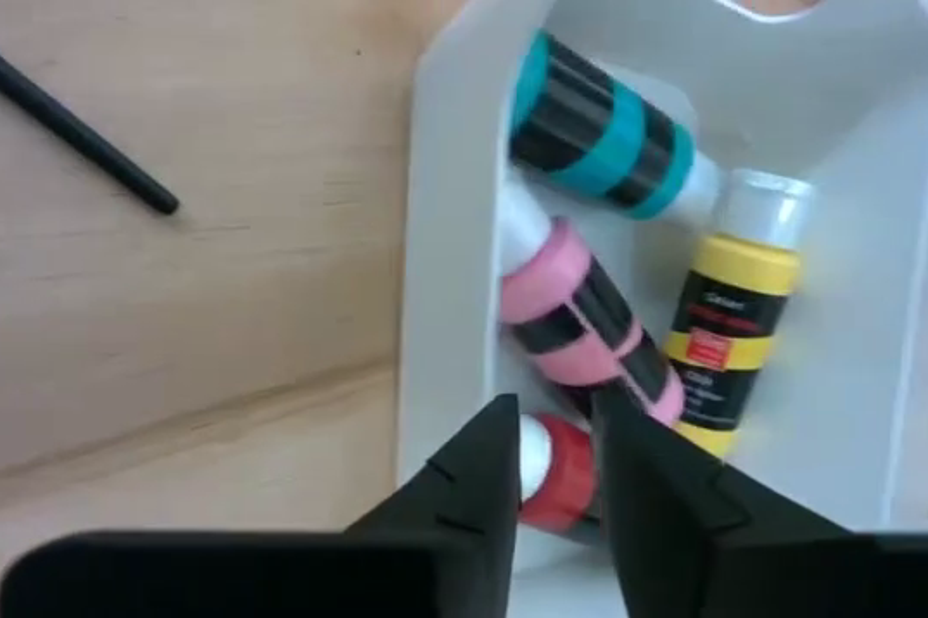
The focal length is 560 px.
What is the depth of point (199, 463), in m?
0.138
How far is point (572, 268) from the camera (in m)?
0.150
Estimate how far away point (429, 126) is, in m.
0.143
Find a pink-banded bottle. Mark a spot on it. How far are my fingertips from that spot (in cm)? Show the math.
Where the fingertips would meet: pixel (559, 414), depth: about 11.0 cm
Pink-banded bottle: pixel (565, 311), depth: about 15.2 cm
Forward = object depth - fingertip depth = 15.2 - 11.0 = 4.2 cm
Right of the fingertips: about 0.6 cm
Down from the fingertips: about -2.1 cm
Total distance = sqrt(forward^2 + right^2 + down^2) = sqrt(4.2^2 + 0.6^2 + (-2.1)^2) = 4.7 cm
